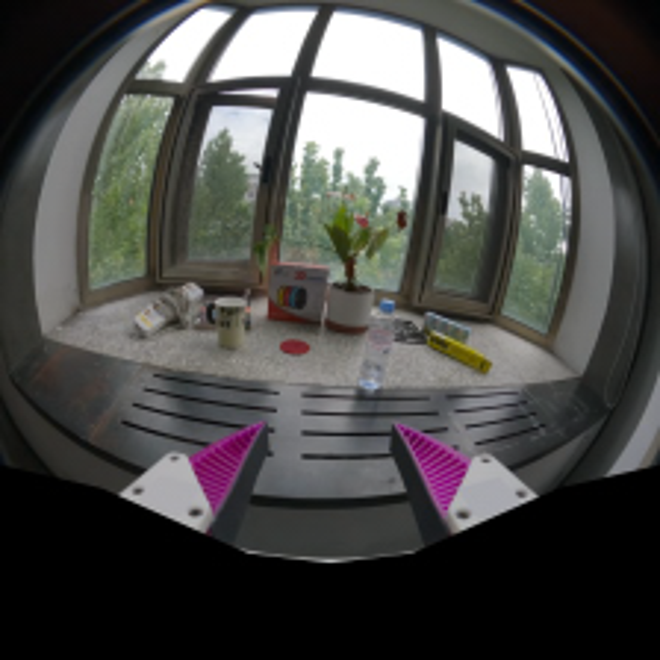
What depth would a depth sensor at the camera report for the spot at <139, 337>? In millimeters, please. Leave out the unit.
652

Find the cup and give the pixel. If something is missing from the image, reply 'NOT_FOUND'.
<231, 322>

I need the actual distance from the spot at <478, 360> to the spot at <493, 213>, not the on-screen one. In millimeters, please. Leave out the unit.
981

